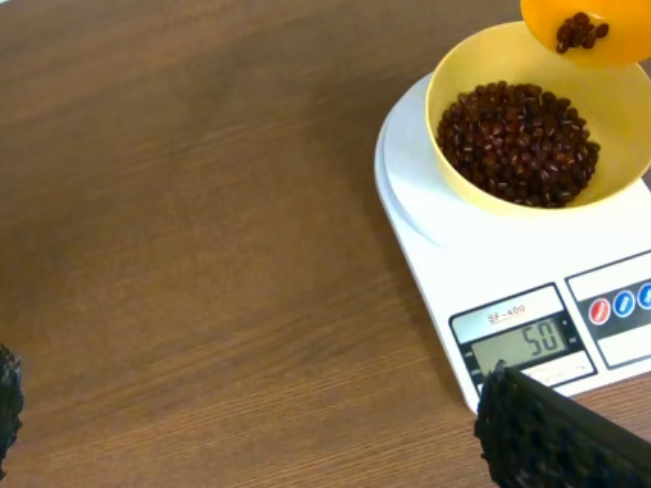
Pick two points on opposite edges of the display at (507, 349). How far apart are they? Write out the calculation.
Physical size ~ 5.1 cm
Endpoints: (477, 360), (559, 333)
Size in pixels = sqrt((559 - 477)**2 + (360 - 333)**2) = 86 px
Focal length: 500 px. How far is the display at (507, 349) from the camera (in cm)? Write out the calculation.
Distance from the camera = focal length * physical size / size in pixels = 500 * 5.1 / 86 = 29.7 cm
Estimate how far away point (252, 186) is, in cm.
37.8
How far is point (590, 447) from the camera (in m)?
0.07
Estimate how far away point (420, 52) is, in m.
0.40
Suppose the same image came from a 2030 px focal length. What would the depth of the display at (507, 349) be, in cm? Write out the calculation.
Distance from the camera = focal length * physical size / size in pixels = 2030 * 5.1 / 86 = 120.4 cm
